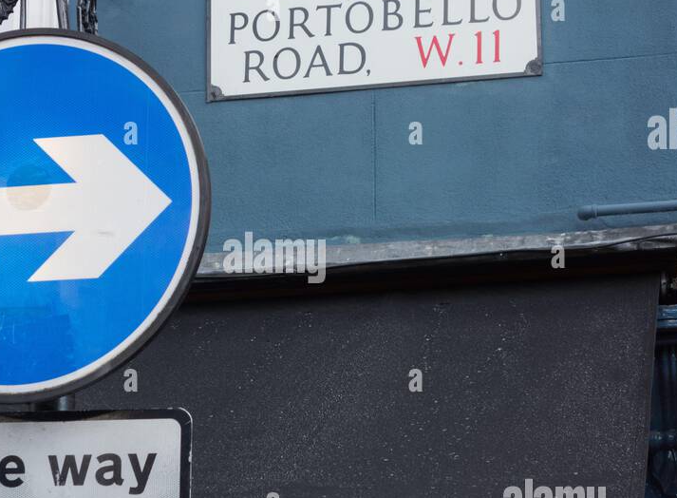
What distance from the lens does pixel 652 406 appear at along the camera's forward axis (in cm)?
544

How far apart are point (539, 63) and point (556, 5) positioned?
26 cm

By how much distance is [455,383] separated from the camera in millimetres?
4881

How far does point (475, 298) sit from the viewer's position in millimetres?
5052

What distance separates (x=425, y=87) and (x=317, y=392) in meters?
1.37

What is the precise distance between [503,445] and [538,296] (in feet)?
1.93

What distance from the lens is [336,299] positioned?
513 cm

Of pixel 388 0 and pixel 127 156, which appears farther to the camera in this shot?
pixel 388 0

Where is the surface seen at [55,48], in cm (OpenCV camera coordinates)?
(-59, -42, 290)

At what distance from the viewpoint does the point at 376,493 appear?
4.69 meters

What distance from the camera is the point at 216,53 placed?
5748 millimetres

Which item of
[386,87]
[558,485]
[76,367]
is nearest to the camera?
[76,367]

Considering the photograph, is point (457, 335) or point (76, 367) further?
point (457, 335)

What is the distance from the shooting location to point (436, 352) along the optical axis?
495 cm

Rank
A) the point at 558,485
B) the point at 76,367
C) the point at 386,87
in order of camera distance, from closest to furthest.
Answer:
the point at 76,367 < the point at 558,485 < the point at 386,87

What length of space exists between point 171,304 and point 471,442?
231 centimetres

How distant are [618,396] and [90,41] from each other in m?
2.56

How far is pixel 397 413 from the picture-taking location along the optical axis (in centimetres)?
485

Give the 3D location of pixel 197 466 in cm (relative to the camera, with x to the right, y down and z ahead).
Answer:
(-49, 76, 483)

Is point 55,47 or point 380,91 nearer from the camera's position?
point 55,47

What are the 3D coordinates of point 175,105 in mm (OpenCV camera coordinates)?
(-330, -291, 2813)

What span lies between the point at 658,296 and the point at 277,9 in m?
1.95

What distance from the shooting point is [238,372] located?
503 cm
